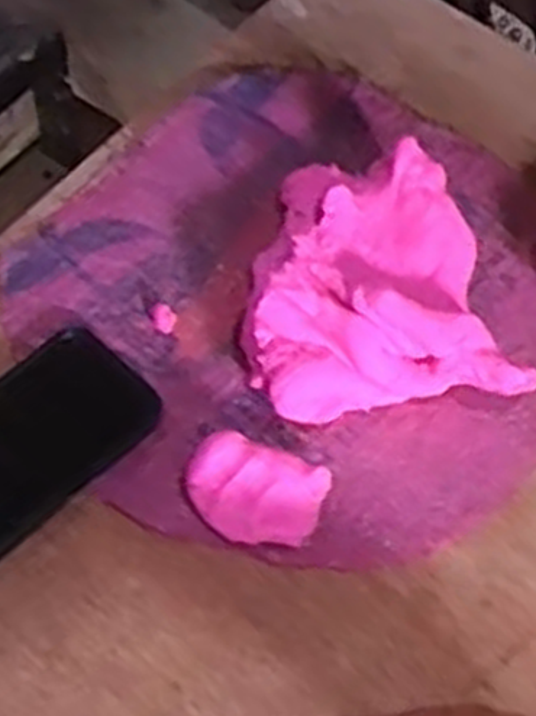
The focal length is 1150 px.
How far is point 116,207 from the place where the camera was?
0.718 meters

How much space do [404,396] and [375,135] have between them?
0.195 meters

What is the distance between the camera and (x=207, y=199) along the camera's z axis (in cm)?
73.1

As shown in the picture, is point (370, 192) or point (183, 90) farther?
point (183, 90)

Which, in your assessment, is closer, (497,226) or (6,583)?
(6,583)

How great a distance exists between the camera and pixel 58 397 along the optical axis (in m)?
0.646

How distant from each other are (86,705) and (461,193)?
400mm

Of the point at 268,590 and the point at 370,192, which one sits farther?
the point at 370,192

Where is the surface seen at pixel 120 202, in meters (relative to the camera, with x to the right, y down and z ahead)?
(-0.091, -0.095, 0.721)

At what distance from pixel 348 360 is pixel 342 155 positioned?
17.4cm

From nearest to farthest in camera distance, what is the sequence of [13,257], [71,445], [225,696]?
[225,696], [71,445], [13,257]

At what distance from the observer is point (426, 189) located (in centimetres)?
69.1

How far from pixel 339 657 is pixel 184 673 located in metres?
0.081

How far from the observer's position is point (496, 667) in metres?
0.580

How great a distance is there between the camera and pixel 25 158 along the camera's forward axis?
1.031 m

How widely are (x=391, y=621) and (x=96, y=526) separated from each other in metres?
0.166

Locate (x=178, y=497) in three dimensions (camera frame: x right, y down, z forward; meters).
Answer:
(-0.048, 0.076, 0.619)

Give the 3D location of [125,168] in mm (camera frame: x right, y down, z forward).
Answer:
(-89, -117, 736)

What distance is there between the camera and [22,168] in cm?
104.2

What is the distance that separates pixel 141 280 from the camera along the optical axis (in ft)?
2.294

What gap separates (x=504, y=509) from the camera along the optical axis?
0.627 m

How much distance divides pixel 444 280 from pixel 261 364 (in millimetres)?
126

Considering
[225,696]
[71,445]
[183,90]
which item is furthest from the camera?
[183,90]
